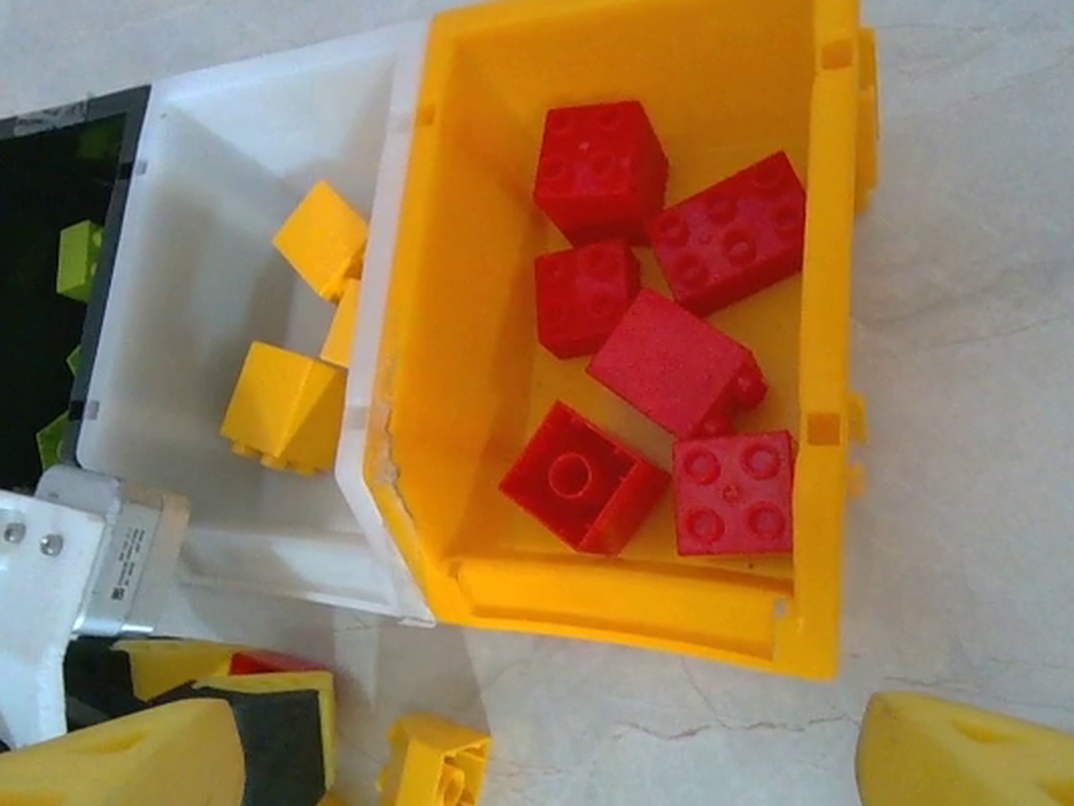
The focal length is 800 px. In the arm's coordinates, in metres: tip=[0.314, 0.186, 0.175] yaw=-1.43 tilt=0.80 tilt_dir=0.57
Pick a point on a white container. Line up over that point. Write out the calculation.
White container: pixel (241, 138)
Spot straight below the gripper: (763, 676)
Gap right in the image ≈ -0.163 m
Gap up in the image ≈ 0.193 m
Image right, in the arm's axes = (cos(yaw), sin(yaw)) = (cos(-1.43), sin(-1.43)) = (0.140, -0.990)
Image up, in the arm's axes = (-sin(yaw), cos(yaw)) = (0.990, 0.140)
Move = gap right * image right + gap up * image up = -0.163 * (0.140, -0.990) + 0.193 * (0.990, 0.140) = (0.168, 0.188) m
New position = tip + move = (0.314, 0.186) + (0.168, 0.188) = (0.482, 0.374) m
Distance to move = sqrt(0.168^2 + 0.188^2) = 0.252 m
Lined up before the move (within 0.02 m)? 0.252 >= 0.02, so no
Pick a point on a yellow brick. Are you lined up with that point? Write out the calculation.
Yellow brick: pixel (321, 239)
Spot straight below the gripper: (763, 676)
Gap right in the image ≈ -0.142 m
Gap up in the image ≈ 0.159 m
Image right, in the arm's axes = (cos(yaw), sin(yaw)) = (cos(-1.43), sin(-1.43)) = (0.140, -0.990)
Image up, in the arm's axes = (-sin(yaw), cos(yaw)) = (0.990, 0.140)
Move = gap right * image right + gap up * image up = -0.142 * (0.140, -0.990) + 0.159 * (0.990, 0.140) = (0.138, 0.163) m
New position = tip + move = (0.314, 0.186) + (0.138, 0.163) = (0.452, 0.349) m
Distance to move = sqrt(0.138^2 + 0.163^2) = 0.214 m
Lined up (within 0.02 m)? 0.214 >= 0.02, so no
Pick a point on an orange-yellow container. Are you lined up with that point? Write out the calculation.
Orange-yellow container: pixel (747, 57)
Spot straight below the gripper: (763, 676)
Gap right in the image ≈ 0.019 m (as if seen from straight overhead; perspective puts the point's pixel left of the landing spot)
Gap up in the image ≈ 0.168 m
Image right, in the arm's axes = (cos(yaw), sin(yaw)) = (cos(-1.43), sin(-1.43)) = (0.140, -0.990)
Image up, in the arm's axes = (-sin(yaw), cos(yaw)) = (0.990, 0.140)
Move = gap right * image right + gap up * image up = 0.019 * (0.140, -0.990) + 0.168 * (0.990, 0.140) = (0.169, 0.005) m
New position = tip + move = (0.314, 0.186) + (0.169, 0.005) = (0.483, 0.191) m
Distance to move = sqrt(0.169^2 + 0.005^2) = 0.169 m
Lined up (within 0.02 m)? 0.169 >= 0.02, so no
